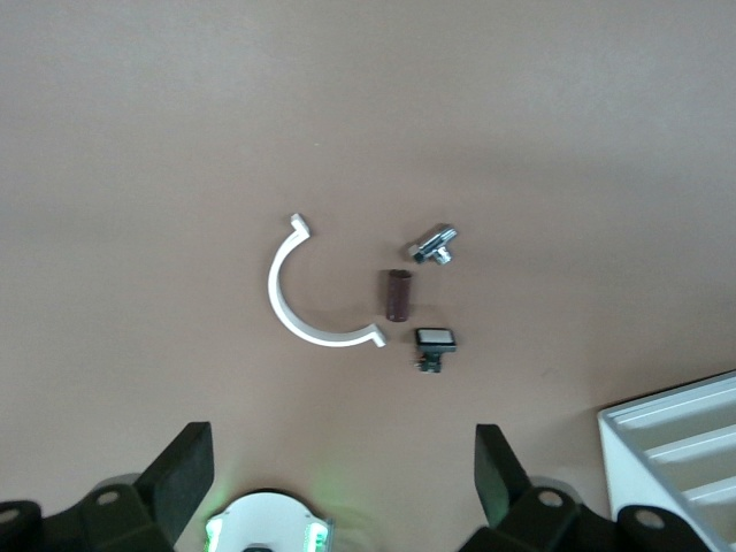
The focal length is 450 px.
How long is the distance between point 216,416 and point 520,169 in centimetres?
52.0

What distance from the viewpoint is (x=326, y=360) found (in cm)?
60.2

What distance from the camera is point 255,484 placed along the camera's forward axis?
680 mm

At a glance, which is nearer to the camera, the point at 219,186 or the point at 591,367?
the point at 219,186

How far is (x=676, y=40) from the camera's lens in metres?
0.48

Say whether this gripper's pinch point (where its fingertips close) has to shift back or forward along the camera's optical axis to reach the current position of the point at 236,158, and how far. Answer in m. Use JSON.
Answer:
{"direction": "forward", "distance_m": 0.331}

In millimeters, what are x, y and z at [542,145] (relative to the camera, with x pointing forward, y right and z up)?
(510, 196, 156)

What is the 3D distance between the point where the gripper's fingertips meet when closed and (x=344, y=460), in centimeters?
54.9

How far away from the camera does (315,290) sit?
562 mm

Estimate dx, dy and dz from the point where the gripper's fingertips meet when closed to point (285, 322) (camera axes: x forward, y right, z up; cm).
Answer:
(39.6, -9.7, 1.0)

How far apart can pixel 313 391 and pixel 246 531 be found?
232 mm

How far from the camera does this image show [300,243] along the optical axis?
536 mm

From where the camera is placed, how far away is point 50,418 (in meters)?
0.61

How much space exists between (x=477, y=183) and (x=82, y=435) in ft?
2.10

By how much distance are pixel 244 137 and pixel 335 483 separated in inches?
20.45

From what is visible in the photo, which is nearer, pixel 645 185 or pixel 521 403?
pixel 645 185

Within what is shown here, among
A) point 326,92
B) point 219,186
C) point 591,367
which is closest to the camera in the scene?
point 326,92

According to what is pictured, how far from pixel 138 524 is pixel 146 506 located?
18mm

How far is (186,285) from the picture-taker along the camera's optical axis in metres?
0.55

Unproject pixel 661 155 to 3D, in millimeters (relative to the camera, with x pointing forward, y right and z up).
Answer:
(523, 344, 148)

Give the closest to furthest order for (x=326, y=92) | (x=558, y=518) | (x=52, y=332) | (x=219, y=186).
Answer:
(x=558, y=518) < (x=326, y=92) < (x=219, y=186) < (x=52, y=332)

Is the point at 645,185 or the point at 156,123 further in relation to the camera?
the point at 645,185

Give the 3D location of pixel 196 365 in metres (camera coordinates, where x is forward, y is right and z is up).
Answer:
(0.594, -0.235, -0.113)

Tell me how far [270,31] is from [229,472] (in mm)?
594

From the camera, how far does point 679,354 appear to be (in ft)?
2.08

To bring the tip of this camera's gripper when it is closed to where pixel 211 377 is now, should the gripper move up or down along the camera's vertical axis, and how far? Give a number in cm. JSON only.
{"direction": "down", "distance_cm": 6.9}

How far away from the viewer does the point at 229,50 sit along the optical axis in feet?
1.49
